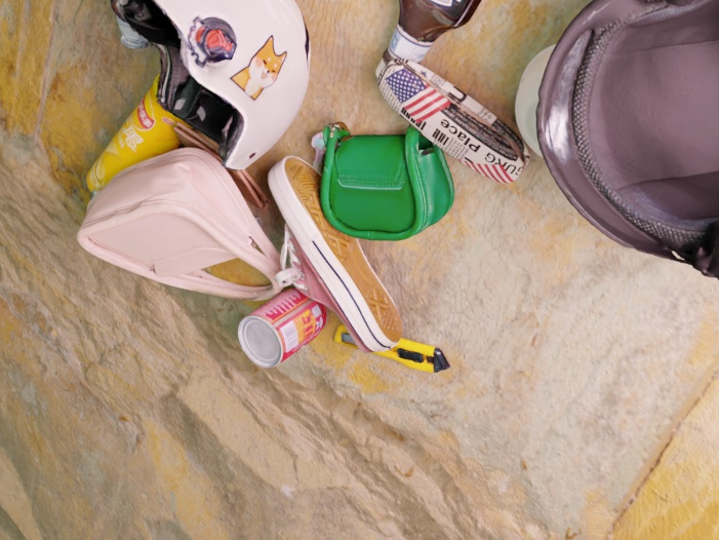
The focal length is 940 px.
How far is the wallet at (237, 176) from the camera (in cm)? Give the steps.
Edges: (174, 124), (268, 204)
True span parallel to the image plane ≈ 14.2 cm
Span in the image = √((268 − 174)² + (204 − 124)²) = 123 px
Distance from the camera = focal length × true span ÷ span in the image = 940 × 14.2 ÷ 123 = 108.5 cm
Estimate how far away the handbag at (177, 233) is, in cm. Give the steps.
Edges: (84, 217), (280, 287)
True span parallel to the image plane ≈ 23.9 cm
Span in the image = √((280 − 84)² + (287 − 217)²) = 208 px
Distance from the camera = focal length × true span ÷ span in the image = 940 × 23.9 ÷ 208 = 108.0 cm
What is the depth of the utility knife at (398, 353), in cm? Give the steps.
Edges: (333, 334), (450, 364)
True span parallel to the image plane ≈ 13.6 cm
Span in the image = √((450 − 333)² + (364 − 334)²) = 121 px
Distance from the camera = focal length × true span ÷ span in the image = 940 × 13.6 ÷ 121 = 105.7 cm
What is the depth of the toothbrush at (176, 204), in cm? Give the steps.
Edges: (90, 203), (267, 203)
True span parallel to the image plane ≈ 21.5 cm
Span in the image = 267 − 90 = 177 px
Distance from the camera = focal length × true span ÷ span in the image = 940 × 21.5 ÷ 177 = 114.2 cm
